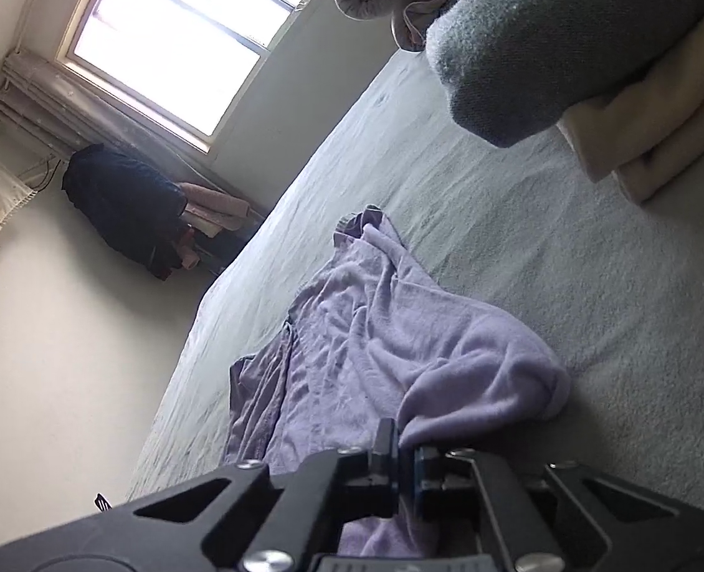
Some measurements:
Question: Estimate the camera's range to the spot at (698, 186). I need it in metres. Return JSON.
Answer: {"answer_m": 0.118}

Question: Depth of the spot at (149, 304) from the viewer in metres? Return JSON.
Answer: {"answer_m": 2.583}

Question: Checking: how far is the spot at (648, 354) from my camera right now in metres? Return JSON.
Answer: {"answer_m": 0.108}

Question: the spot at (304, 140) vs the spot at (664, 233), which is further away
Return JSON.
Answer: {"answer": "spot at (304, 140)"}

